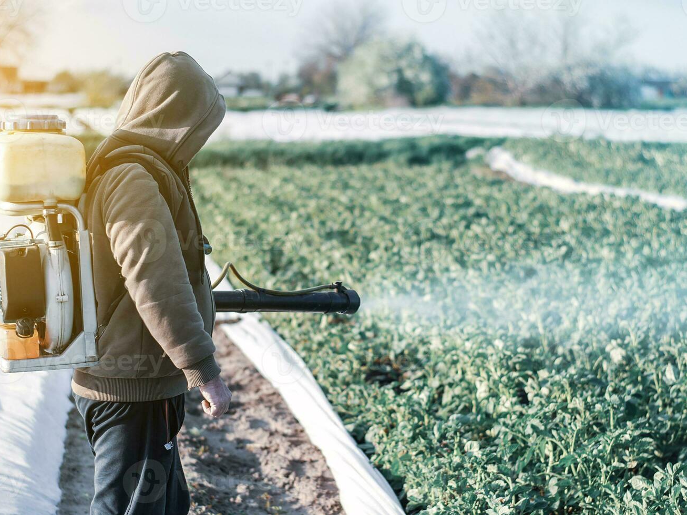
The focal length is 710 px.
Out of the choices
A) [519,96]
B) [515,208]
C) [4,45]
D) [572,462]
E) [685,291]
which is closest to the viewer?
[572,462]

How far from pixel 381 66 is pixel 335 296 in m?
32.9

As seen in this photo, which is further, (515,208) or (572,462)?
(515,208)

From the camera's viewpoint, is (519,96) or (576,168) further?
(519,96)

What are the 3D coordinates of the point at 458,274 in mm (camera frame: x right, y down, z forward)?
(705, 101, 4360)

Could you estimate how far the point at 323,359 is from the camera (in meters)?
3.84

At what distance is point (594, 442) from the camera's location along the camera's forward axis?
7.89 feet

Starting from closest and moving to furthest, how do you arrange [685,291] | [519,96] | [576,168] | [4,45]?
1. [685,291]
2. [576,168]
3. [4,45]
4. [519,96]

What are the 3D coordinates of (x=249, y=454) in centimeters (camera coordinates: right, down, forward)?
(-44, 92, 334)

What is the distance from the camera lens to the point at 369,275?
182 inches

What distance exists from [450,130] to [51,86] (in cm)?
1438

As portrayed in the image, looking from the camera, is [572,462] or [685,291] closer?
[572,462]

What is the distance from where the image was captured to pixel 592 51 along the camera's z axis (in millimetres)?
30028

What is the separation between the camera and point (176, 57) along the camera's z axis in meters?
1.74

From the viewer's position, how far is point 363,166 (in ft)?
47.0

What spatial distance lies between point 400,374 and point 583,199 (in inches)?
194

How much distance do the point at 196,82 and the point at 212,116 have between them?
89 millimetres

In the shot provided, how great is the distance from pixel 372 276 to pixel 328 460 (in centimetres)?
182

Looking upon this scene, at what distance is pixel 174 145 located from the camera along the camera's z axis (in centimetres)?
172

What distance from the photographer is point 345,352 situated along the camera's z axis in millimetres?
3807

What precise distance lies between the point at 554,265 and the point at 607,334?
1.37 meters

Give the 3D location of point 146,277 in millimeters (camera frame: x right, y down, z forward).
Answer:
(-425, 44, 1544)

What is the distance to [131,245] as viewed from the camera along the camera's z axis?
1543 millimetres
